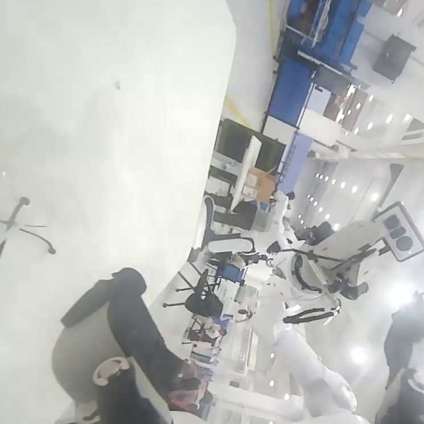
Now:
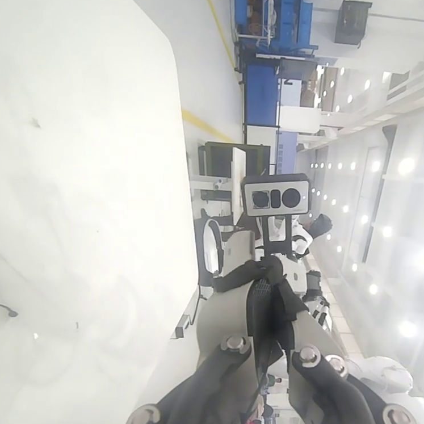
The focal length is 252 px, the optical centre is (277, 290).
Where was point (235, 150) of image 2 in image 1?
[254, 138]
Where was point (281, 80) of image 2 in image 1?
[313, 85]
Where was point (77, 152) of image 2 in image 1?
[140, 117]
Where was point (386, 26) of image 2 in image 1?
[421, 74]
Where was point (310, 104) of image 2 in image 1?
[333, 117]
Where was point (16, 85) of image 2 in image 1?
[118, 50]
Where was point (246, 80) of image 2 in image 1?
[280, 72]
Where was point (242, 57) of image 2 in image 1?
[283, 48]
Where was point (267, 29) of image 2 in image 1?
[315, 32]
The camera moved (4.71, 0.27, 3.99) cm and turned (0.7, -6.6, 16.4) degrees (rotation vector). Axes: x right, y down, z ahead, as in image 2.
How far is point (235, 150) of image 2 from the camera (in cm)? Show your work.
Match in image 1: (254, 138)
Lens distortion: small
With the camera's turn undone = (254, 138) rotated by (-0.7, 6.6, -16.4) degrees = (242, 152)
Parallax in x = 242 - 235 = 7 px, too small to triangulate
Depth by eye: about 193.4 cm
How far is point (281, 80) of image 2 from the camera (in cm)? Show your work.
Match in image 1: (313, 85)
Lens distortion: small
With the camera's turn undone = (313, 85) rotated by (-0.7, 6.6, -16.4) degrees = (283, 82)
Parallax in x = 283 - 281 = 2 px, too small to triangulate
Depth by eye: about 507.5 cm
